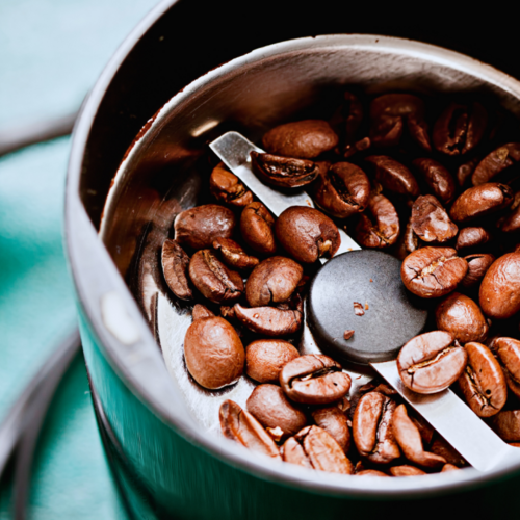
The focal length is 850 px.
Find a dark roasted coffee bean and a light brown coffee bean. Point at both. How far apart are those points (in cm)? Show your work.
Dark roasted coffee bean: pixel (301, 139), depth: about 14.7 cm
Light brown coffee bean: pixel (213, 353), depth: about 12.6 cm
Gap across the image: about 3.7 cm
Depth gap = 14.7 - 12.6 = 2.1 cm
Distance = sqrt(gap across the image^2 + depth gap^2) = sqrt(3.7^2 + 2.1^2) = 4.3 cm
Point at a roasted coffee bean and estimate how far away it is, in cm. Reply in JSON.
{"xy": [483, 382], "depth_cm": 12.5}
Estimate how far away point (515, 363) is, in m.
0.125
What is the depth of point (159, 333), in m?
0.134
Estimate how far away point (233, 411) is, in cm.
12.2
